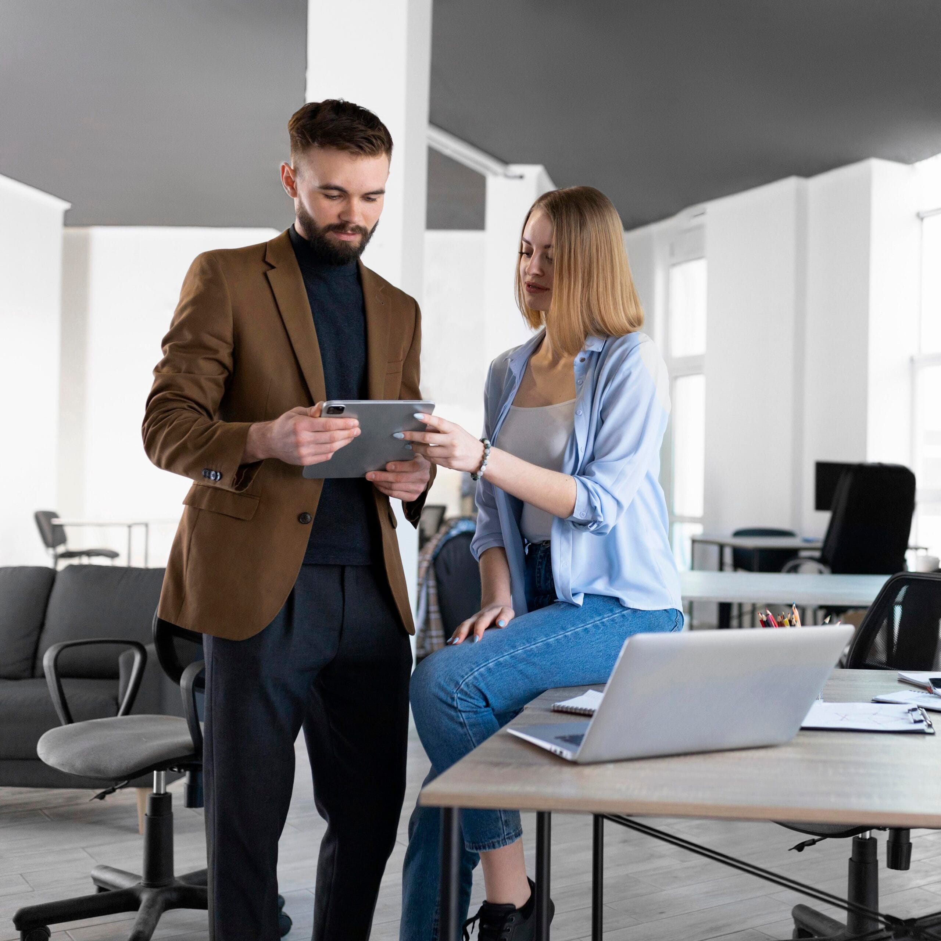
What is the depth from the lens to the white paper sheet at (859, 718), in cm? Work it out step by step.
Edge pixels: (805, 716), (931, 722)
Physical size parallel to the image plane ≈ 17.2 cm
Size in pixels = √((931 − 805)² + (722 − 716)²) = 126 px
Focal length ≈ 1020 px
Depth = focal length × physical size ÷ size in pixels = 1020 × 17.2 ÷ 126 = 139.2 cm
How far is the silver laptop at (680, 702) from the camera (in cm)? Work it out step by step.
Edge pixels: (508, 725), (817, 695)
Physical size parallel to the image plane ≈ 34.2 cm
Size in pixels = √((817 − 508)² + (725 − 695)²) = 310 px
Depth = focal length × physical size ÷ size in pixels = 1020 × 34.2 ÷ 310 = 112.5 cm
